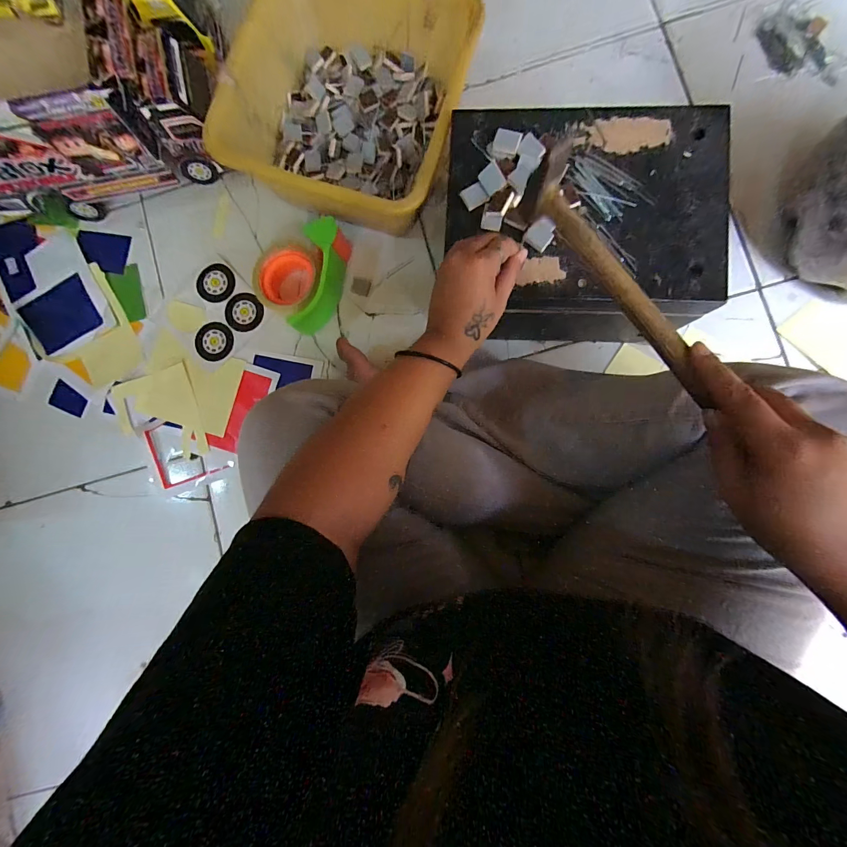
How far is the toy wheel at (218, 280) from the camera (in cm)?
53.4
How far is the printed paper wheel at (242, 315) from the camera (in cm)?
53.2
